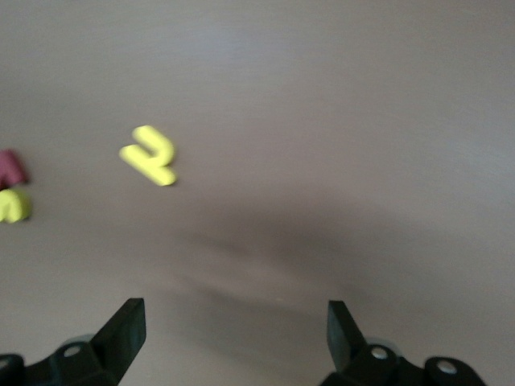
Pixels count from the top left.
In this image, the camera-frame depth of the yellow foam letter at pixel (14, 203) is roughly 7.5 inches.
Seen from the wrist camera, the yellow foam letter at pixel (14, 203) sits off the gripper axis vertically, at 2.0 inches up.
